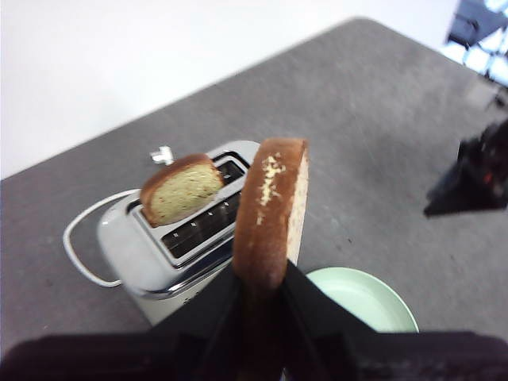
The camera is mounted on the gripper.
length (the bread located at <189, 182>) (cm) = 10.4
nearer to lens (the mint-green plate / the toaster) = toaster
